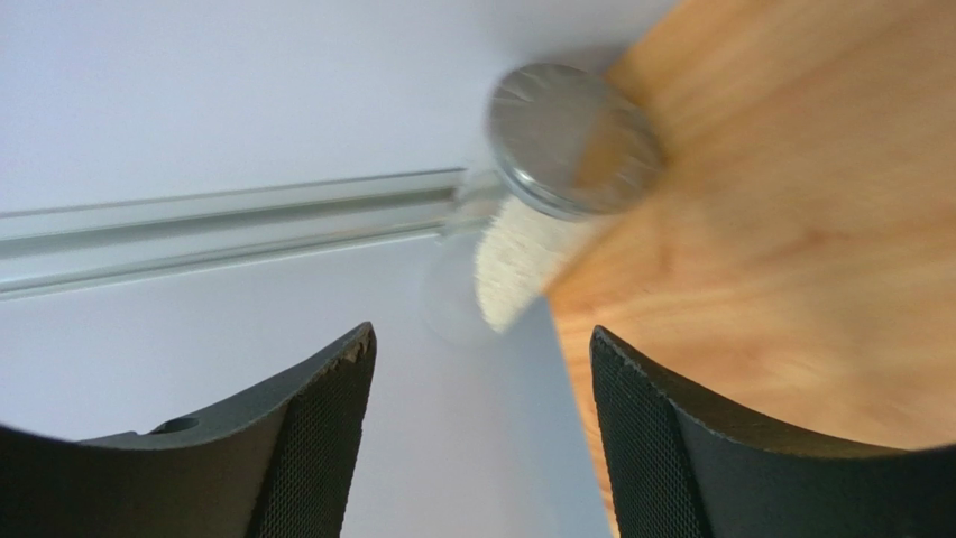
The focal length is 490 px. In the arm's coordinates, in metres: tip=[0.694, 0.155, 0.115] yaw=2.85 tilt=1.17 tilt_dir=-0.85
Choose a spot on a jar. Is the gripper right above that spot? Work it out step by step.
Jar: pixel (566, 161)
Where the gripper would land: (687, 287)
Gap right in the image: about -0.020 m
Gap up in the image: about 0.047 m
Image right, in the arm's axes = (cos(yaw), sin(yaw)) = (cos(2.85), sin(2.85)) = (-0.958, 0.287)
Image up, in the arm's axes = (-sin(yaw), cos(yaw)) = (-0.287, -0.958)
Move = gap right * image right + gap up * image up = -0.020 * (-0.958, 0.287) + 0.047 * (-0.287, -0.958) = (0.006, -0.051) m
Target = tip + move = (0.694, 0.155) + (0.006, -0.051) = (0.700, 0.104) m
Distance to move = sqrt(0.006^2 + (-0.051)^2) = 0.051 m
Lined up (within 0.02 m)? 0.051 >= 0.02, so no
